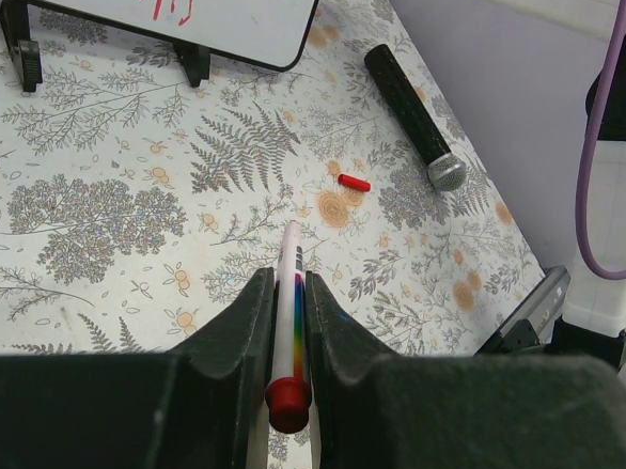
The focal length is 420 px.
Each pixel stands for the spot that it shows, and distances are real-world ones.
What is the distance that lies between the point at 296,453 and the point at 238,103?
348 millimetres

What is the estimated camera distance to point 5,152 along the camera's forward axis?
0.982ft

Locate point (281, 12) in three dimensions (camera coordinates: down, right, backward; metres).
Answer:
(-0.223, -0.032, -0.415)

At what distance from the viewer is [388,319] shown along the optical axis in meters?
0.46

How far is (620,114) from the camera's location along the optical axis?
0.37 meters

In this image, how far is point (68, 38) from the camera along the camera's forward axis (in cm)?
36.2

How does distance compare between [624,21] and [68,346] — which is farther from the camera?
[624,21]

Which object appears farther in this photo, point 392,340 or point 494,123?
point 494,123

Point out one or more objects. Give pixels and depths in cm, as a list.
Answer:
- black microphone [413,114]: 58.9 cm
- marker [291,291]: 13.3 cm
- small red cap [354,183]: 50.0 cm

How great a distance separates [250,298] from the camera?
11.2 centimetres

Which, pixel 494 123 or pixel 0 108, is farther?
pixel 494 123

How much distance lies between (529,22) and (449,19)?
132 millimetres

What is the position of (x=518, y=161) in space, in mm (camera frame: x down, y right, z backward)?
(-124, 351, -727)

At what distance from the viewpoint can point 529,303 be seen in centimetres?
64.6

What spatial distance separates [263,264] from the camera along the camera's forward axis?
1.300 ft

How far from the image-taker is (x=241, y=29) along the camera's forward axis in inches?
15.60

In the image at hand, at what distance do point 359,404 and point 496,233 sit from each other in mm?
677

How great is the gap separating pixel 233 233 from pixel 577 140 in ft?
1.89
